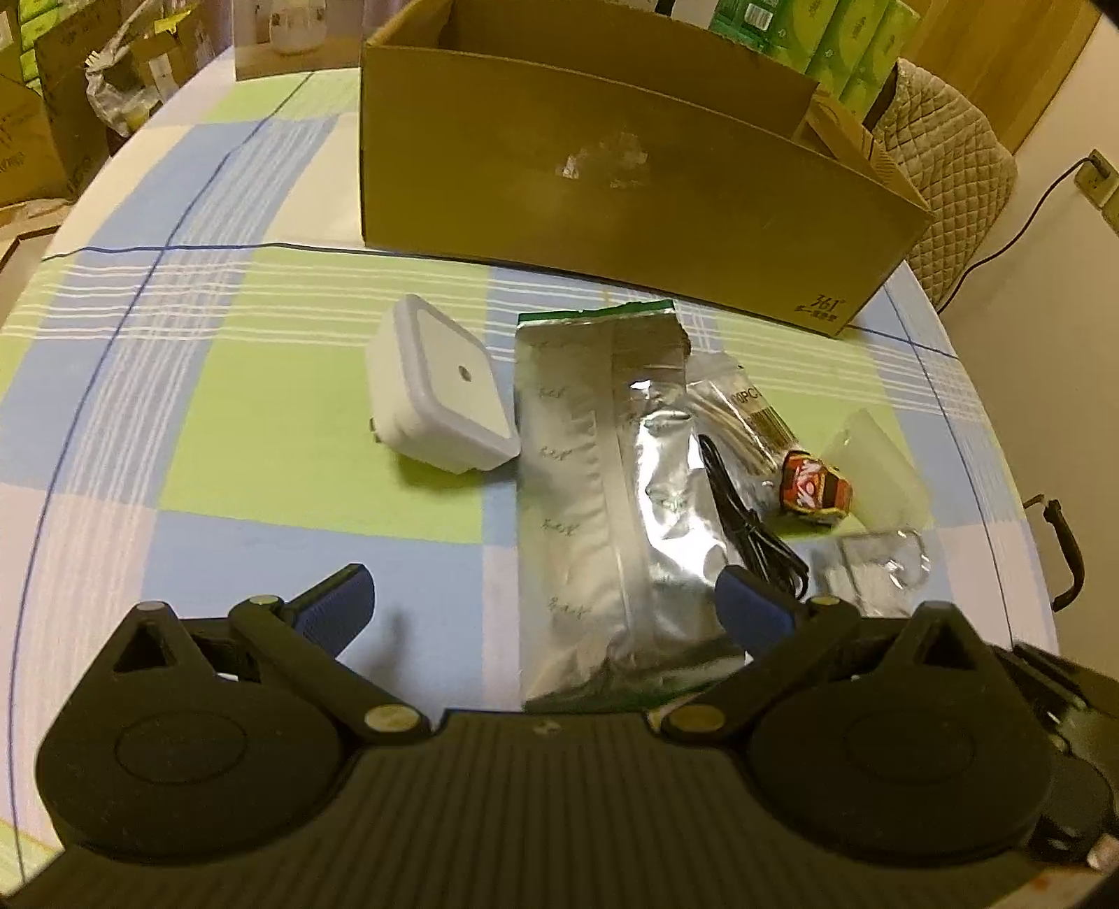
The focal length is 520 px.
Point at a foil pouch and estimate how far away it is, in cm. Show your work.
Location: (619, 535)
Opposite edges: (517, 511), (713, 502)
Size in pixels = √((713 − 517)² + (511 − 502)²) = 196 px
Physical size ≈ 7.7 cm
Distance from the camera = focal length × physical size ÷ size in pixels = 520 × 7.7 ÷ 196 = 20.4 cm
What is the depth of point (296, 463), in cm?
21.2
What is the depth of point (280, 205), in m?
0.289
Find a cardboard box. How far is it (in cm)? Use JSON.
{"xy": [585, 137], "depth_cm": 22.1}
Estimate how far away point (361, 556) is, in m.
0.199
